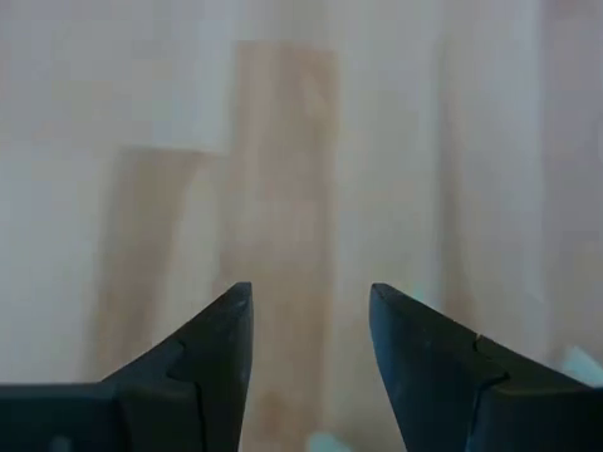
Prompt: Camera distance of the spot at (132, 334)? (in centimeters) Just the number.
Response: 14.2

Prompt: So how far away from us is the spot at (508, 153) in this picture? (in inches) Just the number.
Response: 7.0

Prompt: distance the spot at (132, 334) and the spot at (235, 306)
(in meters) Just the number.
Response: 0.075

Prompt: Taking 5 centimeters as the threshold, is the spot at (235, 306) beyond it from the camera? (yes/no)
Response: yes

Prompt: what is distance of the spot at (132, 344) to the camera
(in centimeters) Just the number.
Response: 14.2

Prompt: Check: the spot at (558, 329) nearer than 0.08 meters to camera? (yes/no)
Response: no

